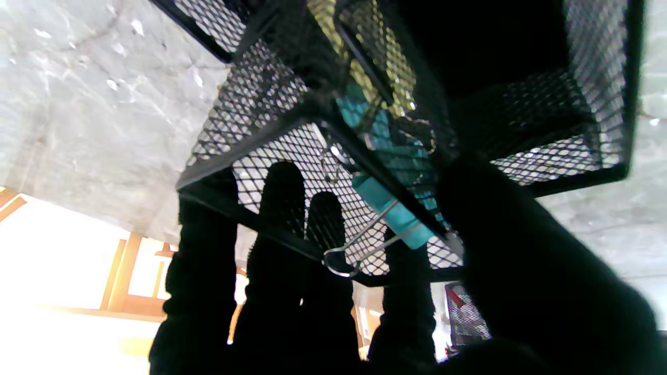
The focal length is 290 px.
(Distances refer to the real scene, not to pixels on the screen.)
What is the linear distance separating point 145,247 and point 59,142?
0.218 m

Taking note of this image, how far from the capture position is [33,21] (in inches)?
5.59

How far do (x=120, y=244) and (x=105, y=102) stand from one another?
27.4cm

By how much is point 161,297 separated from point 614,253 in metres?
0.565

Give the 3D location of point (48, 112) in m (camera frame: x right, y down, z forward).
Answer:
(-0.199, -0.055, 0.200)

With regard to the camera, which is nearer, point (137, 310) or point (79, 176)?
point (79, 176)

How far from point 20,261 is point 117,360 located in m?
0.152

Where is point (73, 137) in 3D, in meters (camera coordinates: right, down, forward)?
(-0.201, -0.041, 0.223)

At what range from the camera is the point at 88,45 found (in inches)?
5.95

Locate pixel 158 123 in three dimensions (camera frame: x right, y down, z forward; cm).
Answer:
(-11.9, -4.7, 20.0)

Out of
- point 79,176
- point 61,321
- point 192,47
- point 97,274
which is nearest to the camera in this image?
point 192,47

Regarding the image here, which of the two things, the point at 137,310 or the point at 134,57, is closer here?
the point at 134,57

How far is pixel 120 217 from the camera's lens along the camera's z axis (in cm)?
35.9

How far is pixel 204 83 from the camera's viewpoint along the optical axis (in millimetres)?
167

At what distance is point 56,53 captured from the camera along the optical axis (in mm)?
158

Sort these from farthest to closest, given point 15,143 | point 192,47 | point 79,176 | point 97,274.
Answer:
1. point 97,274
2. point 79,176
3. point 15,143
4. point 192,47

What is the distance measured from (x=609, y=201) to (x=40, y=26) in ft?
1.330

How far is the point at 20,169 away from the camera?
27.4cm

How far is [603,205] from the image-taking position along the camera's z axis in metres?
0.238

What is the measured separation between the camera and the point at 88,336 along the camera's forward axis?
316 mm

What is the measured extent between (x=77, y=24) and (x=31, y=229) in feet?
1.029

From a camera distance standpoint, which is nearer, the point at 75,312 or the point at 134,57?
the point at 134,57
